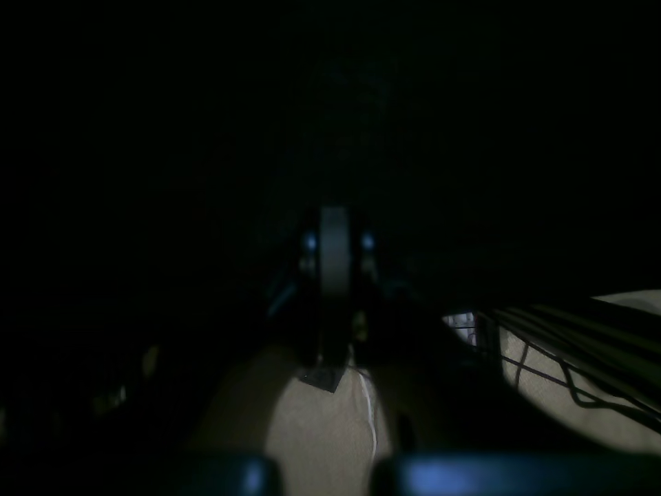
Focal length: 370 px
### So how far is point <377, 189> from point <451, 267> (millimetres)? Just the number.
48

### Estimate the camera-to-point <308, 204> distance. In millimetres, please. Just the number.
164

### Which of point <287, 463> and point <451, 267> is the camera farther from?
point <287, 463>

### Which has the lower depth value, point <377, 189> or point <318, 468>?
point <377, 189>

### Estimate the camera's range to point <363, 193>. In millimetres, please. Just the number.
164

